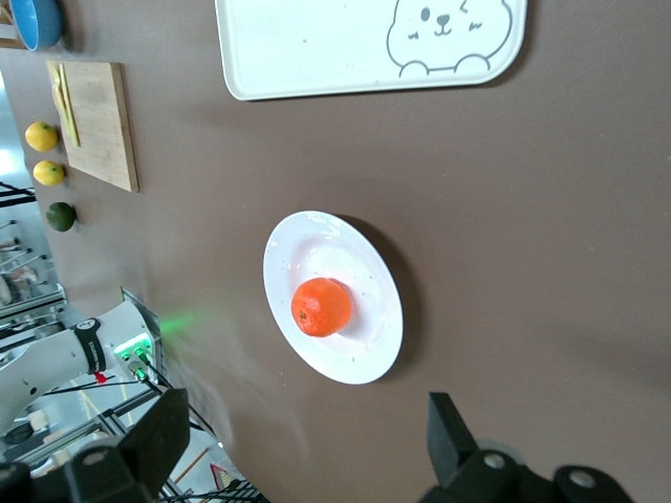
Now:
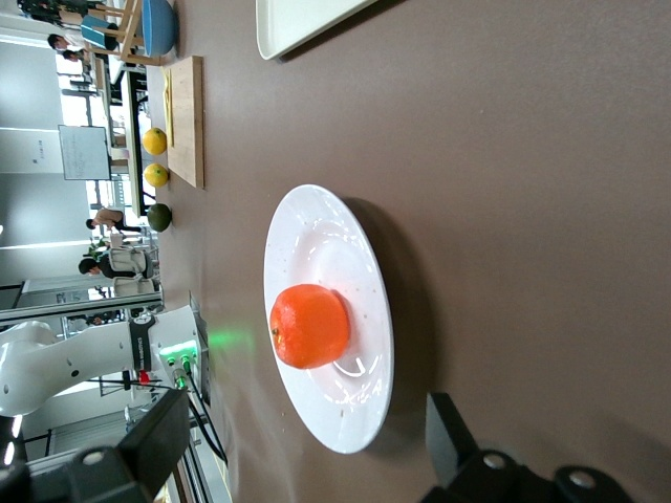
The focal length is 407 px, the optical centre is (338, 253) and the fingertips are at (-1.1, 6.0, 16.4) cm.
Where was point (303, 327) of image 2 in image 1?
[326, 309]
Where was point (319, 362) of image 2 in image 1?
[336, 330]
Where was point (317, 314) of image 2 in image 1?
[332, 299]
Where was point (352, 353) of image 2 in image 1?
[353, 319]
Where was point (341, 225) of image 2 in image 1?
[337, 235]
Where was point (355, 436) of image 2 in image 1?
[370, 371]
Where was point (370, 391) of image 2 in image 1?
[378, 342]
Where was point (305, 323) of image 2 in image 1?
[327, 306]
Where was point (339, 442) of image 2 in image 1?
[355, 378]
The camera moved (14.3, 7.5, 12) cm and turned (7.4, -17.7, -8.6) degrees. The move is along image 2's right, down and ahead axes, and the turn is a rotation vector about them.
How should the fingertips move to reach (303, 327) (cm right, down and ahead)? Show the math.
Match in image 1: (326, 309)
Lens distortion: small
Corrected for the turn = (326, 309) rotated by (-7.4, 17.7, 8.6) degrees = (443, 374)
Disparity in x = 443 - 303 = 140 px
Pixels from centre = 443 - 338 = 105 px
Depth = (focal length · move right - pixels from centre · move ahead) / disparity = (407 · 14.3 - 105 · 12) / 140 = (5820.1 - 1260) / 140 = 4560.1 / 140 = 32.6 cm
Right of the camera = (x - centre x) · depth / focal length = (303 - 338) · 32.6 / 407 = -2.8 cm
Down from the camera = (y - centre y) · depth / focal length = (327 - 253) · 32.6 / 407 = 5.9 cm
From the fingertips = (right, down, depth) - fingertips = (-2.8, 5.9, 32.6) - (-1.1, 6.0, 16.4) = (-1.7, -0.1, 16.2) cm
Between the fingers? no
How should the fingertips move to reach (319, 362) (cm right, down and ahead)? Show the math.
Match in image 1: (336, 330)
Lens distortion: small
Corrected for the turn = (336, 330) rotated by (-7.4, 17.7, 8.6) degrees = (451, 400)
Disparity in x = 451 - 319 = 132 px
Pixels from centre = 451 - 338 = 113 px
Depth = (focal length · move right - pixels from centre · move ahead) / disparity = (407 · 14.3 - 113 · 12) / 132 = (5820.1 - 1356) / 132 = 4464.1 / 132 = 33.8 cm
Right of the camera = (x - centre x) · depth / focal length = (319 - 338) · 33.8 / 407 = -1.6 cm
Down from the camera = (y - centre y) · depth / focal length = (362 - 253) · 33.8 / 407 = 9.1 cm
From the fingertips = (right, down, depth) - fingertips = (-1.6, 9.1, 33.8) - (-1.1, 6.0, 16.4) = (-0.5, 3.1, 17.4) cm
Between the fingers? no
